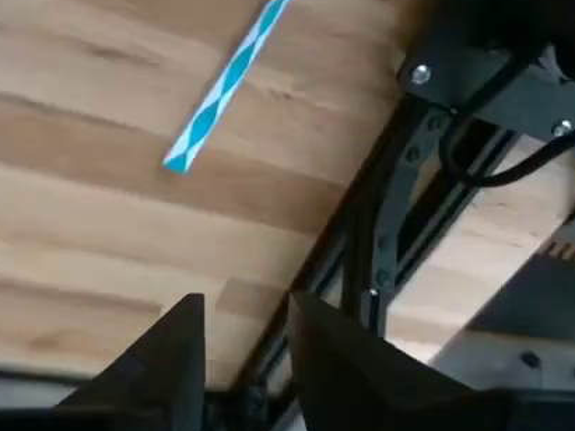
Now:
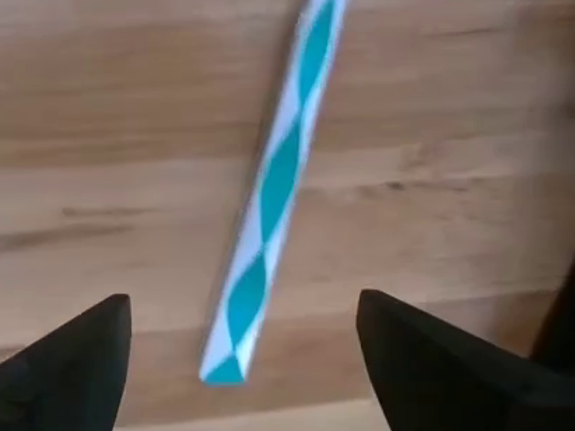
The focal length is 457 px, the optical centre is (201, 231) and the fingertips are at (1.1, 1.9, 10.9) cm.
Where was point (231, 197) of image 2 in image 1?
[209, 72]
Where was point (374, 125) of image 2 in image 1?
[286, 61]
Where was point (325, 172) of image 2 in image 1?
[258, 76]
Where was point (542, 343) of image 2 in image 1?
[336, 215]
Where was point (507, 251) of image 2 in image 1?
[329, 154]
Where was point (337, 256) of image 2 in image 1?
[251, 123]
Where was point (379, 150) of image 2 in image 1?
[286, 74]
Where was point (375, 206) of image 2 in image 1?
[276, 104]
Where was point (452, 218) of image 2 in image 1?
[308, 125]
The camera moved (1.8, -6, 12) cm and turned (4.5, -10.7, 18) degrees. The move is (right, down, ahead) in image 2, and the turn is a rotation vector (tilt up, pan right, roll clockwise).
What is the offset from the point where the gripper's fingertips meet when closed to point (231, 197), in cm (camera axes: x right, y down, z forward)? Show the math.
Same point in image 1: (209, 72)
Lens distortion: small
Without the rotation = (209, 72) rotated by (-4.5, 10.7, -18) degrees = (249, 101)
Shift in y = 101 - 197 = -96 px
Pixels from centre = 101 - 231 = -130 px
Depth = (focal length × move down - pixels from centre × move ahead) / shift = (457 × (-6) - (-130) × 12) / (-96) = (-2742 - (-1560)) / (-96) = -1182 / (-96) = 12.3 cm
Right of the camera = (x - centre x) × depth / focal length = (231 - 201) × 12.3 / 457 = 0.8 cm
Down from the camera = (y - centre y) × depth / focal length = (197 - 231) × 12.3 / 457 = -0.9 cm
From the fingertips = (right, down, depth) - fingertips = (0.8, -0.9, 12.3) - (1.1, 1.9, 10.9) = (-0.3, -2.8, 1.4) cm
Between the fingers? no
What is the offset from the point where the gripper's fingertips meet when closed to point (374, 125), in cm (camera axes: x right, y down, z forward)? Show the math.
Same point in image 1: (286, 61)
Lens distortion: small
Without the rotation = (286, 61) rotated by (-4.5, 10.7, -18) degrees = (320, 63)
Shift in y = 63 - 125 = -62 px
Pixels from centre = 63 - 231 = -168 px
Depth = (focal length × move down - pixels from centre × move ahead) / shift = (457 × (-6) - (-168) × 12) / (-62) = (-2742 - (-2016)) / (-62) = -726 / (-62) = 11.7 cm
Right of the camera = (x - centre x) × depth / focal length = (374 - 201) × 11.7 / 457 = 4.4 cm
Down from the camera = (y - centre y) × depth / focal length = (125 - 231) × 11.7 / 457 = -2.7 cm
From the fingertips = (right, down, depth) - fingertips = (4.4, -2.7, 11.7) - (1.1, 1.9, 10.9) = (3.3, -4.6, 0.8) cm
Between the fingers? no
